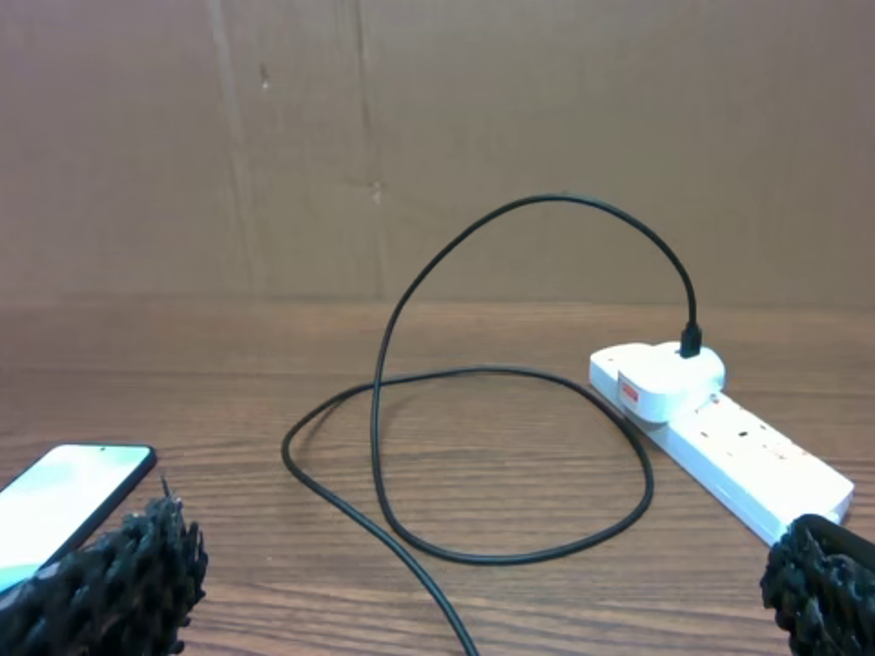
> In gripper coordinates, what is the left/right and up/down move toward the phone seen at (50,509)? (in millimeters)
The in-plane displacement from the gripper axis to the phone seen at (50,509) amounts to 271 millimeters left and 175 millimeters down.
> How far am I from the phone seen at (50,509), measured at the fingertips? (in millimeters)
The phone seen at (50,509) lies roughly 379 millimeters from the fingertips.
